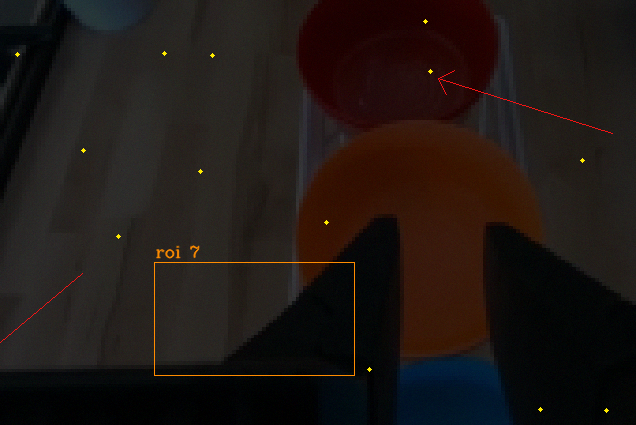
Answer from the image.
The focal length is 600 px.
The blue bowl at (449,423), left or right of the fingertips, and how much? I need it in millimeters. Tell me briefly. 15 millimeters to the right to line up with the blue bowl at (449,423).
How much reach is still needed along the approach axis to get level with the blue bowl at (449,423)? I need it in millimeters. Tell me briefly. 117 millimeters in the pointing direction.
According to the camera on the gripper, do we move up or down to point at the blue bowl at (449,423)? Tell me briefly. Nudge it down.
